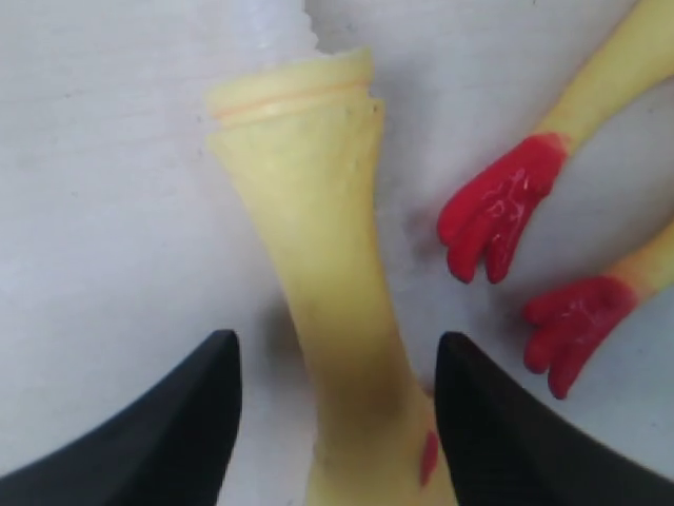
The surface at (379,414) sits 12.3 cm from the camera.
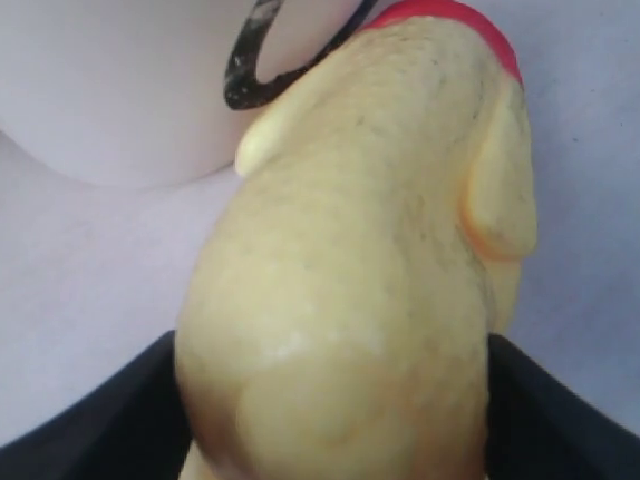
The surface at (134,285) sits 16.1 cm from the camera.
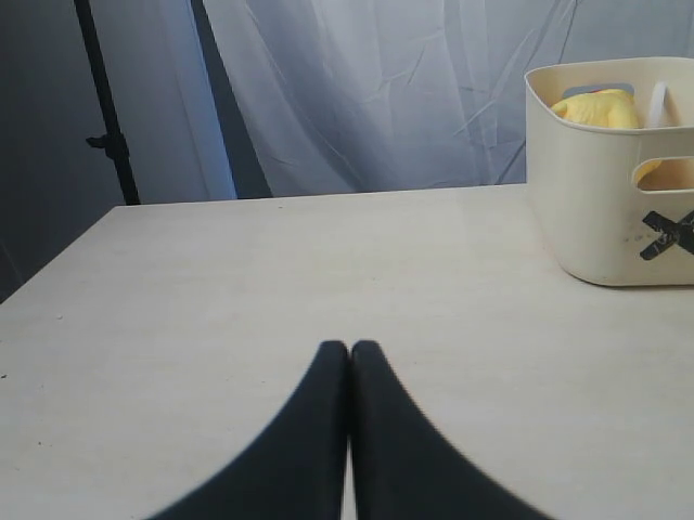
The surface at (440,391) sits 37.5 cm from the camera.
